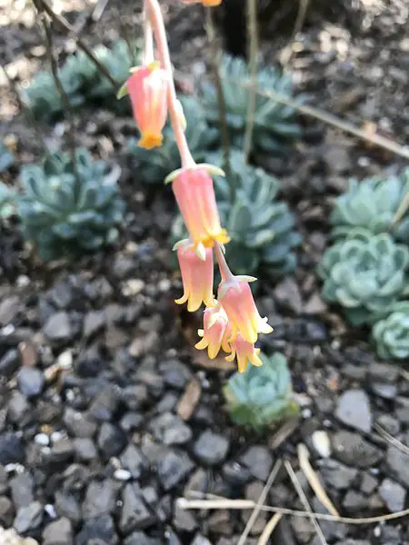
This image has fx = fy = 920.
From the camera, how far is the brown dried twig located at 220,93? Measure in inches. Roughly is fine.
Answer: Roughly 17 in
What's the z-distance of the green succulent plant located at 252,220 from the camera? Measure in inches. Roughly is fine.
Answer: Roughly 19 in
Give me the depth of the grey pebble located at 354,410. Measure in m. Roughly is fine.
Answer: Roughly 0.45 m
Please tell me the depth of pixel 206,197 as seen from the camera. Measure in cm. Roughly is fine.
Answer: Roughly 30 cm
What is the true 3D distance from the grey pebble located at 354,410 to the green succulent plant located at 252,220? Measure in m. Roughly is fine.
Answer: Roughly 0.11 m
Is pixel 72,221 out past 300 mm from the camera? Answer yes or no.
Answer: Yes
